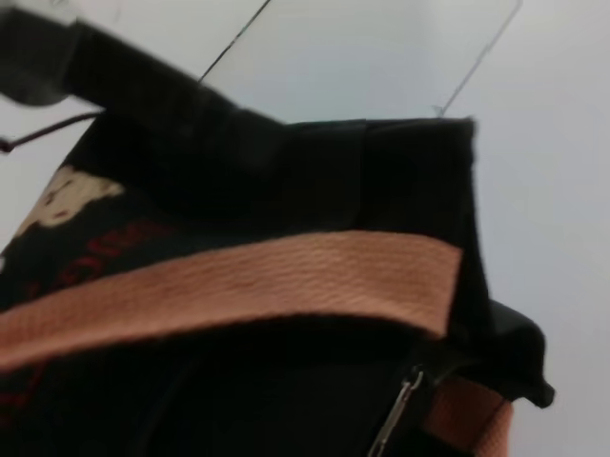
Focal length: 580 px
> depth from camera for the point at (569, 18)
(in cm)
65.4
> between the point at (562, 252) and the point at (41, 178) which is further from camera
point at (41, 178)
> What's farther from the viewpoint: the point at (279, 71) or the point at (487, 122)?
point at (279, 71)
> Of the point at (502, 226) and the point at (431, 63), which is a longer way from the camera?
point at (431, 63)
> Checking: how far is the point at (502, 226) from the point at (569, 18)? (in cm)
26.7
